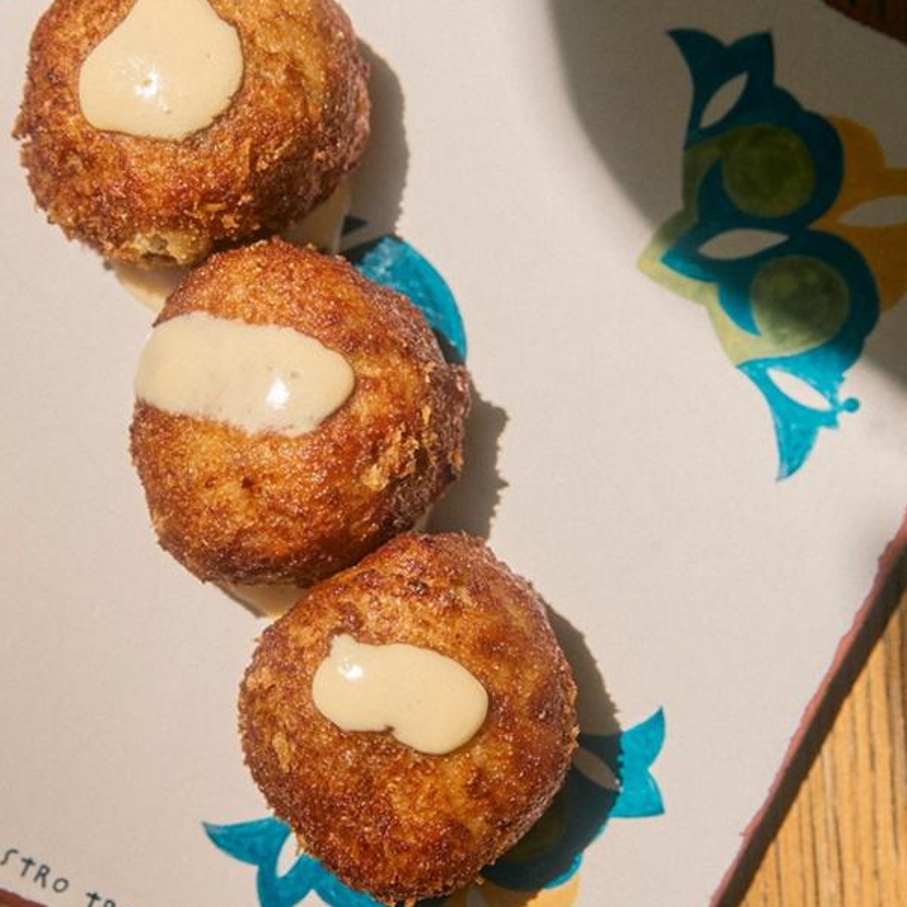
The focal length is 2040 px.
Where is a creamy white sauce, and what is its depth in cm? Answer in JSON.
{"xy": [241, 374], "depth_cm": 27.2}
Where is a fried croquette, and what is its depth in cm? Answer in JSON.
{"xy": [378, 773], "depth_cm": 26.8}
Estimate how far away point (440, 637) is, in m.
0.270
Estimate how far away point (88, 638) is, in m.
0.304
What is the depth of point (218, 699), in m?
0.302
